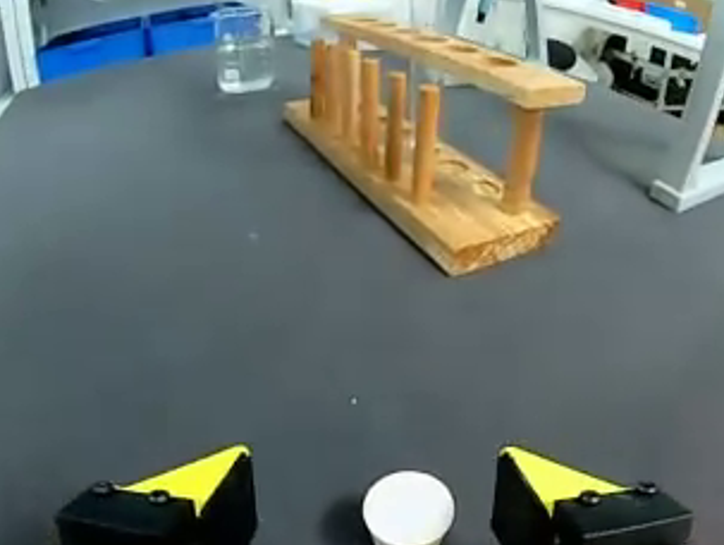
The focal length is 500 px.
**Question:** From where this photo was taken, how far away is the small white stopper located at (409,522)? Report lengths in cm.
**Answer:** 10.7

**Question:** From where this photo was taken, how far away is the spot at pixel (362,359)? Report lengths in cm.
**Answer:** 18.6

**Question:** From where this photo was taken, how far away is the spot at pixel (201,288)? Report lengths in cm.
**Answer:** 22.1

